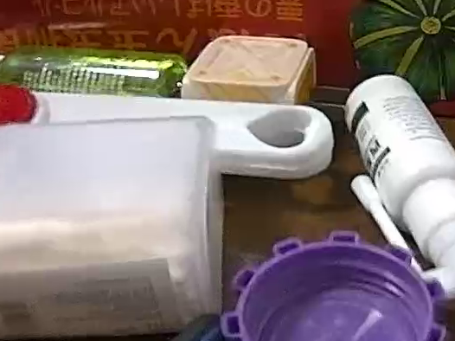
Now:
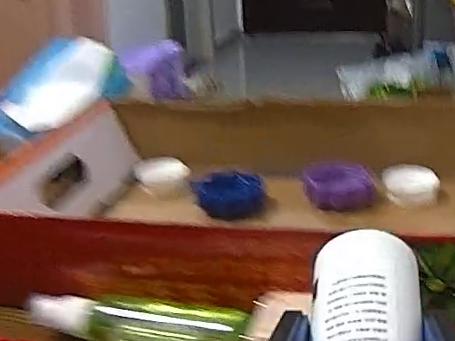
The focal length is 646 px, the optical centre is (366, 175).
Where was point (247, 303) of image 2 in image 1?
[190, 48]
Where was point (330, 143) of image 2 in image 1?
out of view
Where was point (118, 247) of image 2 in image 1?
out of view
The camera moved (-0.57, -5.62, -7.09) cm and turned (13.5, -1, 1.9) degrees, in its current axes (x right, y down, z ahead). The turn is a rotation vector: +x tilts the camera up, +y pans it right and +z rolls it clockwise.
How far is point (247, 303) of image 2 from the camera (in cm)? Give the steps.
In image 1: (190, 48)
Lens distortion: too large to triangulate
Estimated depth ~ 33.8 cm
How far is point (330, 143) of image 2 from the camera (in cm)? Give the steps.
In image 1: out of view, so can't triangulate
Estimated depth ~ 53.8 cm
